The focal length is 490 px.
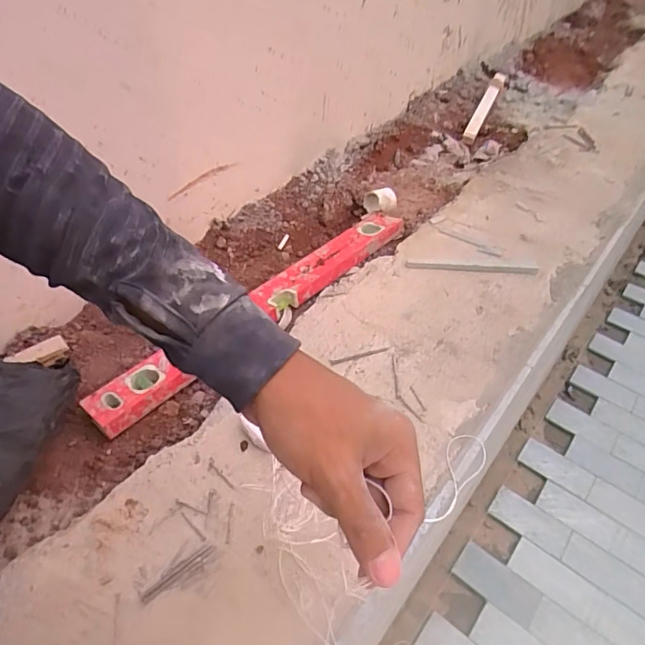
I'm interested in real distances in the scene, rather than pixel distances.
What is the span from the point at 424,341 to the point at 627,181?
579 mm

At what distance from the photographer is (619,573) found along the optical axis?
1.234 m

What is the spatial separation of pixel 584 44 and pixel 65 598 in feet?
5.931

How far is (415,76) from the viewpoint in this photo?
3.568 ft

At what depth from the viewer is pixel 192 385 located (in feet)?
2.074

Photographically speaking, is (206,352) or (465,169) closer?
(206,352)

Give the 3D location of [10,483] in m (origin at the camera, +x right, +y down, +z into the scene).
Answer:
(-0.312, 0.161, 0.494)

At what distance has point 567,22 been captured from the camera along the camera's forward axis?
1.590 metres

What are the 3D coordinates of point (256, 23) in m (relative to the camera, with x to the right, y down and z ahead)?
(-0.086, -0.388, 0.641)

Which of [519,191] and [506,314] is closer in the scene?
[506,314]

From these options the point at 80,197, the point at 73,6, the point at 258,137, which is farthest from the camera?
the point at 258,137

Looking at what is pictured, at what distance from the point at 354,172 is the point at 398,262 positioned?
29.6 centimetres

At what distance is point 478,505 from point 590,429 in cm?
47.4

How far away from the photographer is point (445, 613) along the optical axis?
115.1 cm

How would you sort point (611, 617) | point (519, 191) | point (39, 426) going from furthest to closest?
point (611, 617)
point (519, 191)
point (39, 426)

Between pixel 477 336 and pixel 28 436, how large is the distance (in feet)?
1.800

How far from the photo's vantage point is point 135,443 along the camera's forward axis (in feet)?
1.875

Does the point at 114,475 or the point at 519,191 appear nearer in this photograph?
the point at 114,475

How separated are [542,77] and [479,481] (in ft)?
3.669

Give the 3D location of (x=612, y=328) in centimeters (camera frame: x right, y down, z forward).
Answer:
(110.6, 2.3, 188.3)

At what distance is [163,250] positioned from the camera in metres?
0.247

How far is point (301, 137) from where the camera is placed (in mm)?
894

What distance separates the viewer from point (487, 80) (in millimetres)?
1227
